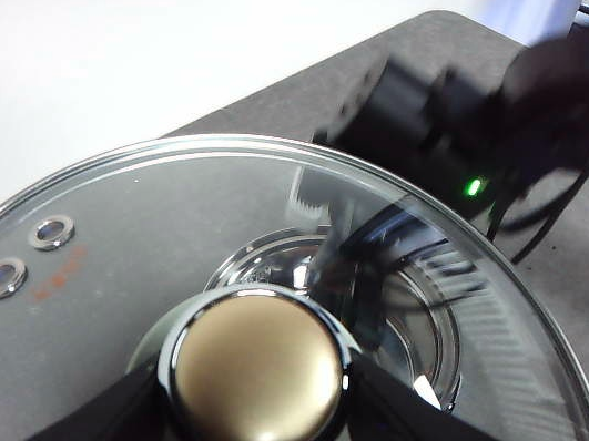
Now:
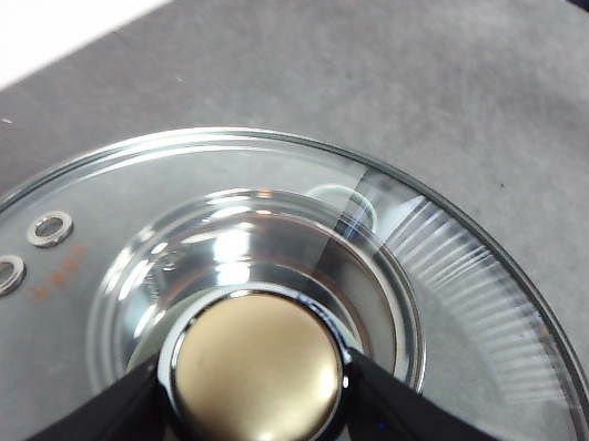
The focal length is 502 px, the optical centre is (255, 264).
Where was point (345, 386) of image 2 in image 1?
moved
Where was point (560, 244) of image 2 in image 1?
out of view
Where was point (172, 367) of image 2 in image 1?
moved
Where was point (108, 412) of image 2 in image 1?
on the gripper
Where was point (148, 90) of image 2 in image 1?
hidden
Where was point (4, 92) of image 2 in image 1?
hidden
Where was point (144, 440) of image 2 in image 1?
on the gripper
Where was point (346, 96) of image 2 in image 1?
hidden
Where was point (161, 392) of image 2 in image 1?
on the gripper
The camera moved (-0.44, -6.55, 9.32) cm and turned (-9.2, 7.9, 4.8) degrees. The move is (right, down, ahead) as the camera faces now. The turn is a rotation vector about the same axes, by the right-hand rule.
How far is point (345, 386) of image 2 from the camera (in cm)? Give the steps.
Same point in image 1: it moved, so can't triangulate
Depth ≈ 11.2 cm
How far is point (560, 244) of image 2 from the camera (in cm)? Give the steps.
Same point in image 1: out of view, so can't triangulate
Depth ≈ 56.4 cm
